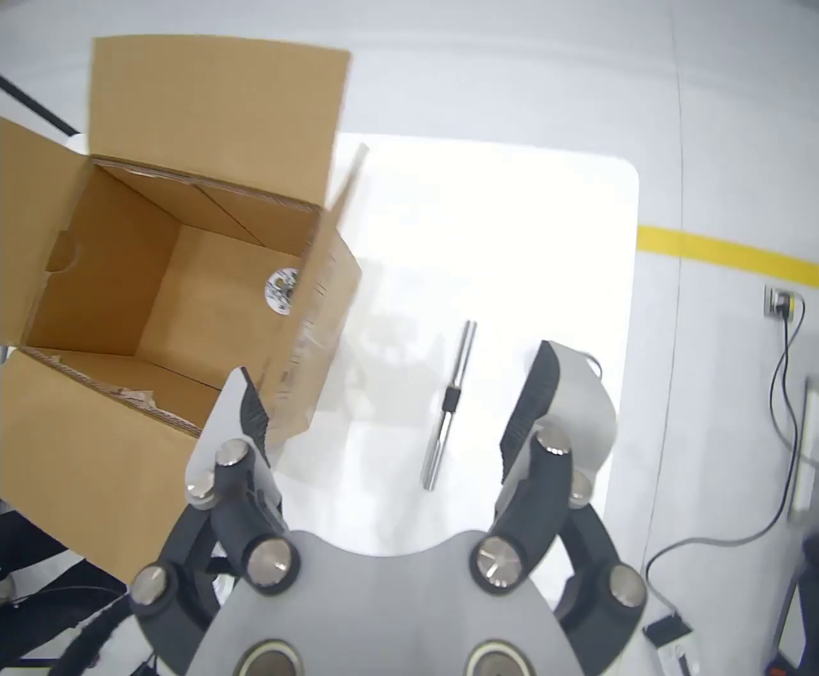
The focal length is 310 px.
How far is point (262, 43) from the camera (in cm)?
24.2
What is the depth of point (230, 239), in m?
0.459
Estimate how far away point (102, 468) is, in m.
0.252
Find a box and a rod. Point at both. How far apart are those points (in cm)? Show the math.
Box: at (212, 110), depth ≈ 26.8 cm
Rod: at (448, 416), depth ≈ 40.0 cm
Gap across the image ≈ 39.4 cm
Depth gap = 40.0 - 26.8 = 13.2 cm
Straight-line distance = √(gap across the image² + depth gap²) = √(39.4² + 13.2²) = 41.6 cm
